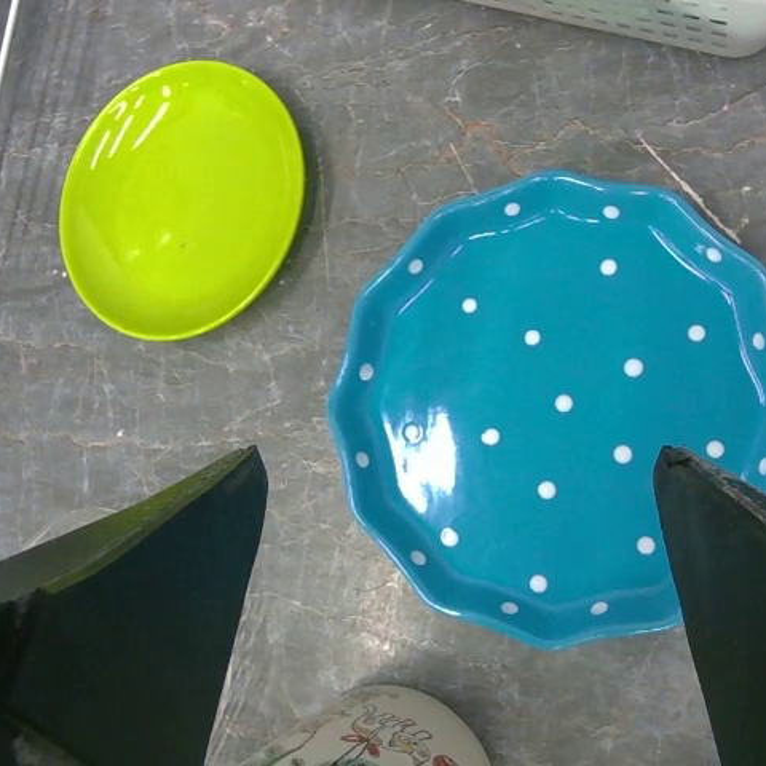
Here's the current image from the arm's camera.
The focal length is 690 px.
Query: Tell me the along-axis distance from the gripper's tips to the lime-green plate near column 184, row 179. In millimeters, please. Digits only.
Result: 240
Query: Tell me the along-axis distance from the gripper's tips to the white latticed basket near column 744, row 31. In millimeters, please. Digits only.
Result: 191
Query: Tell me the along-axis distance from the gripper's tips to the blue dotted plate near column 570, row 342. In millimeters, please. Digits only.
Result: 123
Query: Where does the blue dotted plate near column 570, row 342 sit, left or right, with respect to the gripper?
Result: right
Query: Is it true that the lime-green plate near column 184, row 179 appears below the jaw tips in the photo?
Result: No.
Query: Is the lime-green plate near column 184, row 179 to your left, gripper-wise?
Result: Yes.
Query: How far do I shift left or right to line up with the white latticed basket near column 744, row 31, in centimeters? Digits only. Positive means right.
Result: 10.9
